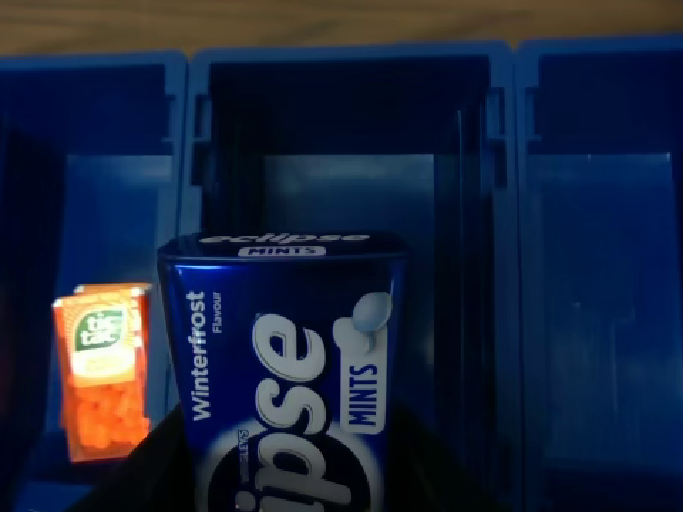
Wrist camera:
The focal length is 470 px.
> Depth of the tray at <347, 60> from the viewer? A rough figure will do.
That's 6 inches.
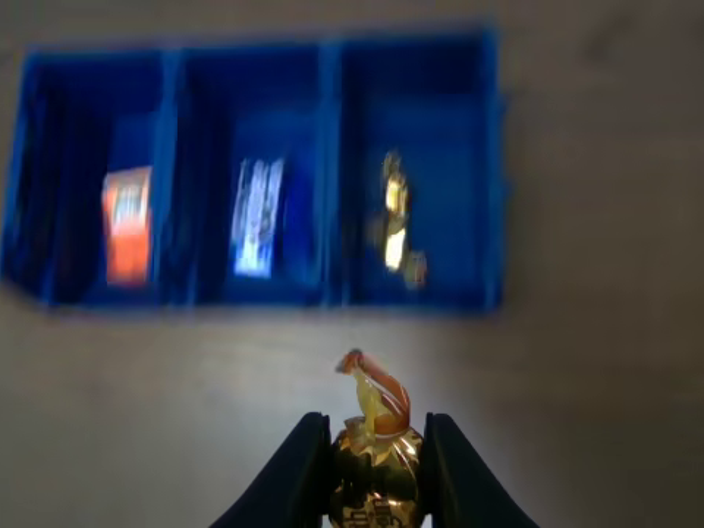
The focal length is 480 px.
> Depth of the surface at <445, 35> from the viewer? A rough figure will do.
That's 11 inches.
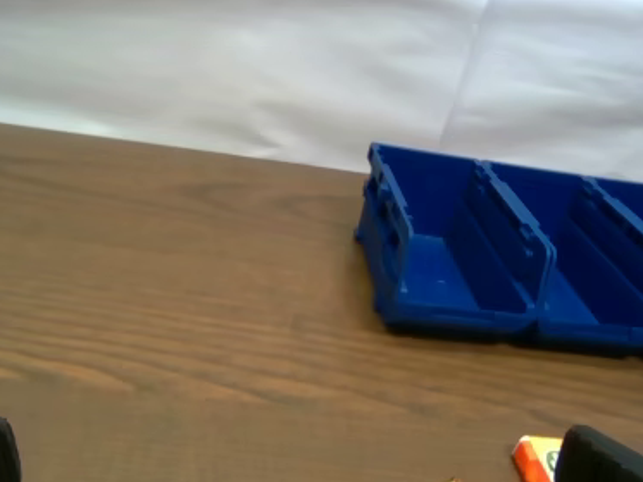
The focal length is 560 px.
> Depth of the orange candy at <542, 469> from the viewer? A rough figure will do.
That's 12 inches.
